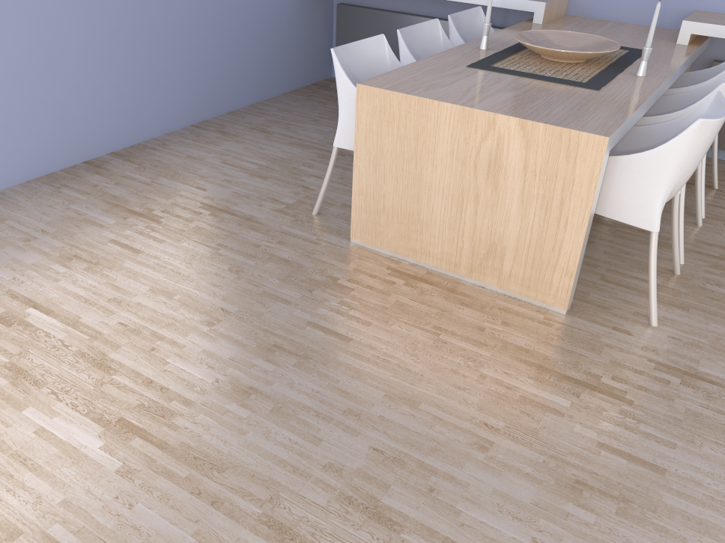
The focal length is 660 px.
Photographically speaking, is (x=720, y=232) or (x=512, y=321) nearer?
(x=512, y=321)

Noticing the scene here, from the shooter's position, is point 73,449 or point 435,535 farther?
point 73,449

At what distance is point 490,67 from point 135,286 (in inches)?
70.8

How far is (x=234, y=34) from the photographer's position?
14.4 ft

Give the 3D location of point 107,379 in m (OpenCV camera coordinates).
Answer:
(-0.82, 0.35, 2.14)

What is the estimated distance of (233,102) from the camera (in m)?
4.59

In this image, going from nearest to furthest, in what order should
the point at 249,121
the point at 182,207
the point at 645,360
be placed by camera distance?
the point at 645,360
the point at 182,207
the point at 249,121

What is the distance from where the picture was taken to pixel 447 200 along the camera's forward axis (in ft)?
8.73

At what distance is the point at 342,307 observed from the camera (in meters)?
2.56

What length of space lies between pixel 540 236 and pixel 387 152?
70cm

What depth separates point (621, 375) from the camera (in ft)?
7.47

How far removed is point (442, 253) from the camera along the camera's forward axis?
2.78 m

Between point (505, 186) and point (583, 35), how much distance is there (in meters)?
1.35

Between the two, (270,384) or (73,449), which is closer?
(73,449)

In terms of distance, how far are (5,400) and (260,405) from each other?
779 mm

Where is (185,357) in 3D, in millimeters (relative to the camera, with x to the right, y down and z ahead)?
(-603, 292, 2257)

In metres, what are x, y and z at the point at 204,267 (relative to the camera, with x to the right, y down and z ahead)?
(-0.66, -0.02, 2.77)

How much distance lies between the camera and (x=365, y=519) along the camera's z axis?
1.72 metres

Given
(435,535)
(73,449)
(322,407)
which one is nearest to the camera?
(435,535)

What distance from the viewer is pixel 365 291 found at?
267 cm

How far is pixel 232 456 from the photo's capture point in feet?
6.17

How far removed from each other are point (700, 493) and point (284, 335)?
1389mm

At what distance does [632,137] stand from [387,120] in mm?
1024
